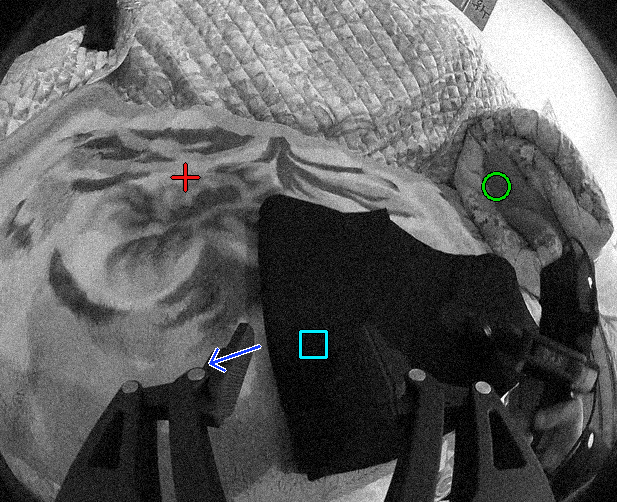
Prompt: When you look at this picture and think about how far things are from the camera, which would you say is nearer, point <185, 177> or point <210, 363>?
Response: point <210, 363>

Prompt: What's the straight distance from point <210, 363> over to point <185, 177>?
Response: 21.2cm

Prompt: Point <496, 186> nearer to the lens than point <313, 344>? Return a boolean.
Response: false

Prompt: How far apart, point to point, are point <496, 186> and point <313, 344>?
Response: 59.9cm

